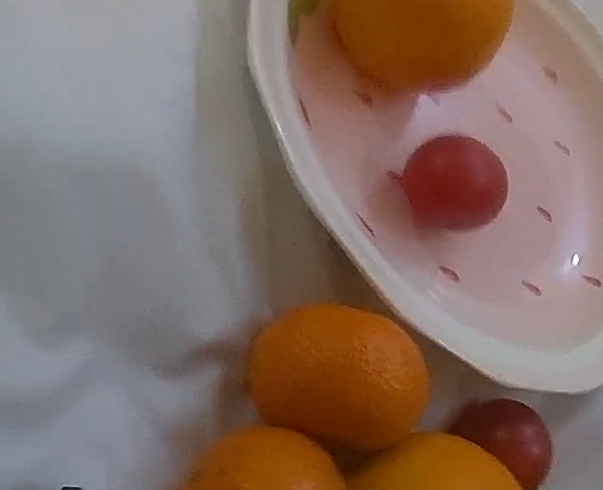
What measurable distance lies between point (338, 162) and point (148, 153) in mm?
59

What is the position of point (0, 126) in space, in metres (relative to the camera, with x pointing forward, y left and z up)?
(0.121, 0.070, 0.031)

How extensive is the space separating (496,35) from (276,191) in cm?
9.1

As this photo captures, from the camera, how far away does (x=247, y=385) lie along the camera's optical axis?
0.14 meters

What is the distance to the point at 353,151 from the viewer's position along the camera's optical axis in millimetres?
179

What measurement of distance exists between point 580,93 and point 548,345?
133 mm

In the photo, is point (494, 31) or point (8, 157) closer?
point (8, 157)

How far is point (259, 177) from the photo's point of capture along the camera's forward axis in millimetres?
154

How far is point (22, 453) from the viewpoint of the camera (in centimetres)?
10.9

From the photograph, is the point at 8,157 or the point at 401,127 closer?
the point at 8,157

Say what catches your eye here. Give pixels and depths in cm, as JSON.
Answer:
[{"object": "red grape", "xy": [509, 436], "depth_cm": 15.7}, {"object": "red tomato", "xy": [456, 183], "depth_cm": 16.7}]

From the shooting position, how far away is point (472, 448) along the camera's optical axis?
0.14 metres

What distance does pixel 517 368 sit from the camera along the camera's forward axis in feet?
0.52

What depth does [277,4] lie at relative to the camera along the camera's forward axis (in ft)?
0.55

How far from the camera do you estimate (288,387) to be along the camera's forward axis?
12.5cm

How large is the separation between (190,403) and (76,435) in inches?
1.16

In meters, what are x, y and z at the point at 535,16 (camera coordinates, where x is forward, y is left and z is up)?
(0.239, -0.111, 0.111)

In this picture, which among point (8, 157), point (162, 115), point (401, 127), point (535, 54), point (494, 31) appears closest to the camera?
point (8, 157)
